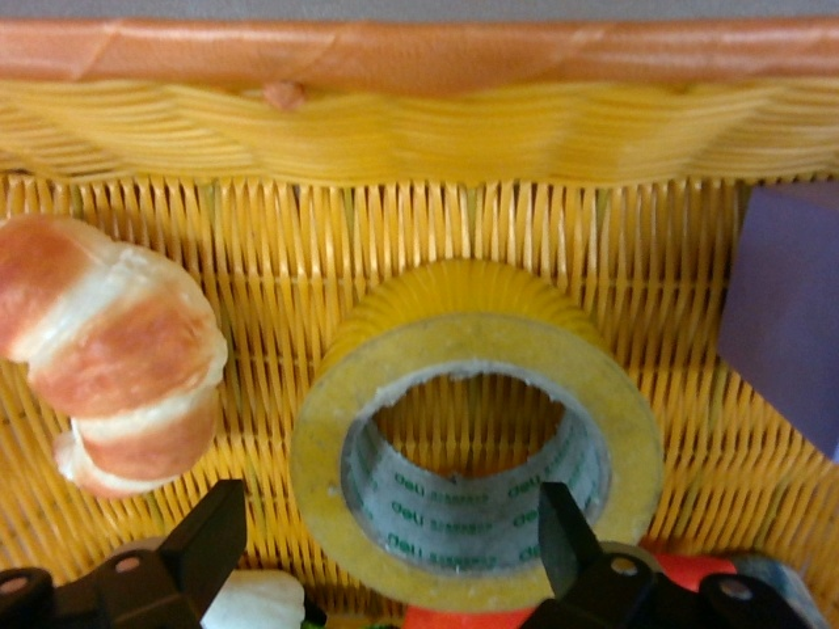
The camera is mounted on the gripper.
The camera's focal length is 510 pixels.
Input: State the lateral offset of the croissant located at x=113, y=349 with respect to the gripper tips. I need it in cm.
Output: Just about 7.5 cm to the left.
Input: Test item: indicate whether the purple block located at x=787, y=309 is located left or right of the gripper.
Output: That's right.
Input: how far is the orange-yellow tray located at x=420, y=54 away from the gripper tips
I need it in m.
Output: It measures 0.132 m.
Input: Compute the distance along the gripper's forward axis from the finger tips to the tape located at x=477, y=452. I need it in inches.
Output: Approximately 1.7 in.
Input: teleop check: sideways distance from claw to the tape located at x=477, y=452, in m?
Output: Around 0.032 m to the right.
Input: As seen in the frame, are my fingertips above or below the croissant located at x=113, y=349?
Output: In the frame, the fingertips are below the croissant located at x=113, y=349.
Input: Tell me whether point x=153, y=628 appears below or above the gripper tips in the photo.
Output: Point x=153, y=628 appears below the gripper tips in the photo.
